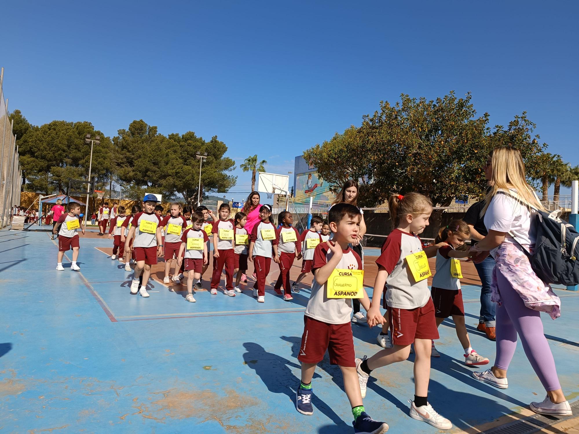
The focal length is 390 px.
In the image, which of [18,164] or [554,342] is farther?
[18,164]

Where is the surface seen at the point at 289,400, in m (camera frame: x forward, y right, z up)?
(3.04, 0.00, -1.44)

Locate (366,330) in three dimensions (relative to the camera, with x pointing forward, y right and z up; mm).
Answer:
(5277, 1039, -1542)

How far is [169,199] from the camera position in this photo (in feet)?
154

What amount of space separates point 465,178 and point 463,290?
13941 millimetres

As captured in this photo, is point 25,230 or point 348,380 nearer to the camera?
point 348,380

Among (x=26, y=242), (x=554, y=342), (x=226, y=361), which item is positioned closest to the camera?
(x=226, y=361)

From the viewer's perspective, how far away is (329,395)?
3.21 metres

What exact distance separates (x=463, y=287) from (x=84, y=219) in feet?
102

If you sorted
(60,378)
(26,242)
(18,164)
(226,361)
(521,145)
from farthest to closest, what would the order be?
(18,164) → (521,145) → (26,242) → (226,361) → (60,378)

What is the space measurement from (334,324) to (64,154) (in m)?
46.8

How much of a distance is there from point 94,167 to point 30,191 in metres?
6.83

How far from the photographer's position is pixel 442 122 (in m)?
22.0

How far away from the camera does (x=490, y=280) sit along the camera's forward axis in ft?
16.2

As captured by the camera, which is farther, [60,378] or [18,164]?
[18,164]

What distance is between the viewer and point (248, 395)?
308 cm

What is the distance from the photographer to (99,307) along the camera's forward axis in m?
5.72

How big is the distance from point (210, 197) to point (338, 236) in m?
48.6

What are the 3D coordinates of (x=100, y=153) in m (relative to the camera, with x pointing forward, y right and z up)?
(44.28, -21.47, 7.20)

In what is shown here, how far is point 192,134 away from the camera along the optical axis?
4962 centimetres

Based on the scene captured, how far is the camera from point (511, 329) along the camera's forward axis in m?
3.42

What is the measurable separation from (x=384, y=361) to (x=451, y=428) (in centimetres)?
62

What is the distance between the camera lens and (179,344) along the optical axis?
4223 millimetres
